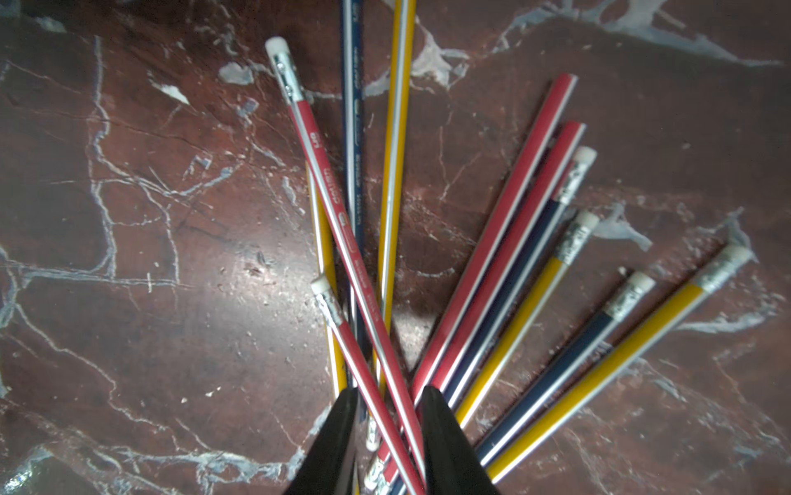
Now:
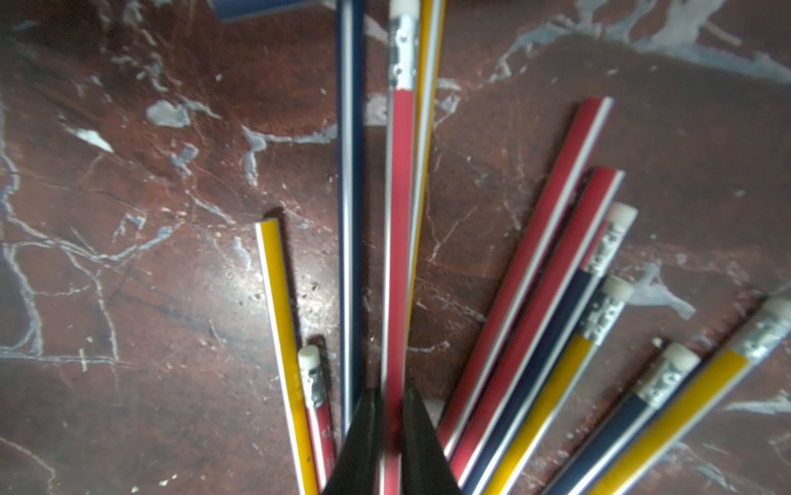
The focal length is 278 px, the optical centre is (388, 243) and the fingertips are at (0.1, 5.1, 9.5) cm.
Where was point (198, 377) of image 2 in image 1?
[246, 298]
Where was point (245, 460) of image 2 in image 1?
[280, 372]
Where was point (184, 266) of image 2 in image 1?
[240, 201]
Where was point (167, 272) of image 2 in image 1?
[225, 206]
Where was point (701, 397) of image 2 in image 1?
[661, 319]
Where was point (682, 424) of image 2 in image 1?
[644, 342]
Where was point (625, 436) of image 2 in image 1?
[593, 347]
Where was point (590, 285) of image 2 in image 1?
[558, 211]
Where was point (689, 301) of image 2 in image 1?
[647, 236]
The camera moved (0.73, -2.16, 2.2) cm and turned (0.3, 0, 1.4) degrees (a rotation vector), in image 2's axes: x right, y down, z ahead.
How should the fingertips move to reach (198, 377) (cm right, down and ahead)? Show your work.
Same point in image 1: (246, 298)
Lens distortion: small
Without the rotation = (246, 298) rotated by (-0.3, 0, -1.4) degrees = (247, 303)
Parallax in y = 303 − 377 = -74 px
Pixels from centre = 303 − 243 = 60 px
Depth = (focal length × move down − pixels from centre × move ahead) / parallax = (278 × (-2.16) − 60 × 2.2) / (-74) = (-600.48 − 132) / (-74) = -732.48 / (-74) = 9.9 cm
Right of the camera ≈ -6.8 cm
Down from the camera ≈ 4.4 cm
Offset = (right, down, depth) − fingertips = (-6.8, 4.4, 9.9) − (0.1, 5.1, 9.5) = (-6.9, -0.7, 0.4) cm
Would the fingertips close on that exact spot? no
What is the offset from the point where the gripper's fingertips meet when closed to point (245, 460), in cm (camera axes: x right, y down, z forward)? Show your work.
Same point in image 1: (280, 372)
Lens distortion: small
Without the rotation = (280, 372) rotated by (-0.3, 0, -1.4) degrees = (283, 376)
Parallax in y = 376 − 460 = -84 px
Pixels from centre = 376 − 243 = 133 px
Depth = (focal length × move down − pixels from centre × move ahead) / parallax = (278 × (-2.16) − 133 × 2.2) / (-84) = (-600.48 − 292.6) / (-84) = -893.08 / (-84) = 10.6 cm
Right of the camera ≈ -5.5 cm
Down from the camera ≈ 7.7 cm
Offset = (right, down, depth) − fingertips = (-5.5, 7.7, 10.6) − (0.1, 5.1, 9.5) = (-5.6, 2.6, 1.1) cm
Would the fingertips close on that exact spot? no
